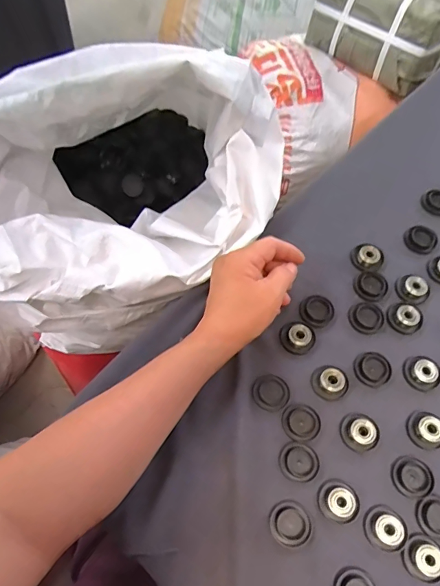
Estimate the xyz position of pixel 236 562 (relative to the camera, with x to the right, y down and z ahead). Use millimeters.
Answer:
(13, 212, 307)

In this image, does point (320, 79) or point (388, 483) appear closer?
point (388, 483)

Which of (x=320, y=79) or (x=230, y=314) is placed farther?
(x=320, y=79)

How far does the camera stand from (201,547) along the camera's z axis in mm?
310

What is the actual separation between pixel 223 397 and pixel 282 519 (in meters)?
0.110

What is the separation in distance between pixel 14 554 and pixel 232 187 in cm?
37.1

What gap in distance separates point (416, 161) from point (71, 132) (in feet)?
1.353

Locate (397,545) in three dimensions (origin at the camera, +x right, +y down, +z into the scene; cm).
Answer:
(14.1, 20.2, 32.2)

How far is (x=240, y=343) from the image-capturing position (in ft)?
1.173

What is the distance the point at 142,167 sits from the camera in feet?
2.184

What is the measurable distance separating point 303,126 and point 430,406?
0.618 meters

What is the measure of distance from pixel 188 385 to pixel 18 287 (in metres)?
0.243

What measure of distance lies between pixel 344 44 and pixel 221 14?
42.7 centimetres

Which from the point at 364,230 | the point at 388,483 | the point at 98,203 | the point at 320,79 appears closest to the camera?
the point at 388,483

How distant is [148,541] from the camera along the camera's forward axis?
1.008ft

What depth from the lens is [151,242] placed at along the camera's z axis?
439 mm

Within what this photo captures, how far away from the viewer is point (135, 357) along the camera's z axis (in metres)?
0.388

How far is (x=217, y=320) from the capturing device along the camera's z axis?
35.3 centimetres

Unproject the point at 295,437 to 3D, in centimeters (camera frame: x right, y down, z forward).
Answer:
(6.6, 12.7, 35.7)

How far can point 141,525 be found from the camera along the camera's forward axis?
0.312 m

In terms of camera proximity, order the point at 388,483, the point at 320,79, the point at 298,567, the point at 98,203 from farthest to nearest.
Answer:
the point at 320,79 > the point at 98,203 > the point at 388,483 > the point at 298,567

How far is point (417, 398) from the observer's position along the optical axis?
1.267ft

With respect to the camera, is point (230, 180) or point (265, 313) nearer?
point (265, 313)
